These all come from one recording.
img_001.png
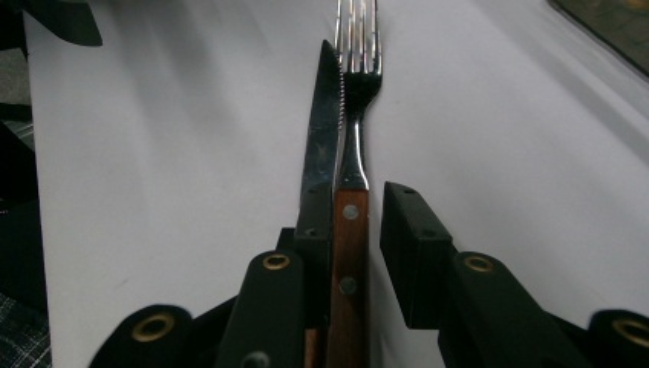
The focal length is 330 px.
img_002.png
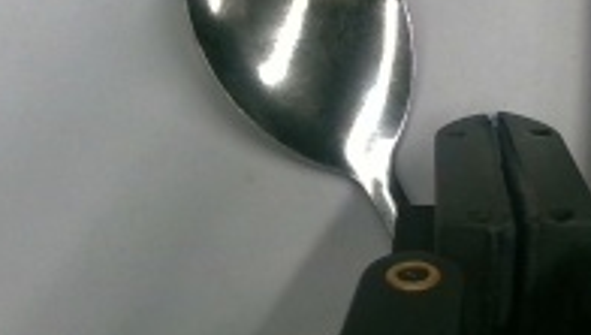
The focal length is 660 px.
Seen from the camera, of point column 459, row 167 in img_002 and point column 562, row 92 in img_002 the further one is point column 562, row 92 in img_002.
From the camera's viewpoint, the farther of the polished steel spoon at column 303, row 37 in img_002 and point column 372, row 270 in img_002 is the polished steel spoon at column 303, row 37 in img_002.
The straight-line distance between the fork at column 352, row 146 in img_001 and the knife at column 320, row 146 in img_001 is 1.4cm.
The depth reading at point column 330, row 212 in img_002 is 11.3cm.
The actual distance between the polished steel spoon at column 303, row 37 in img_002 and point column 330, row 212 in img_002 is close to 3.2cm.
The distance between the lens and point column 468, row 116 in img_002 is 11.4cm.
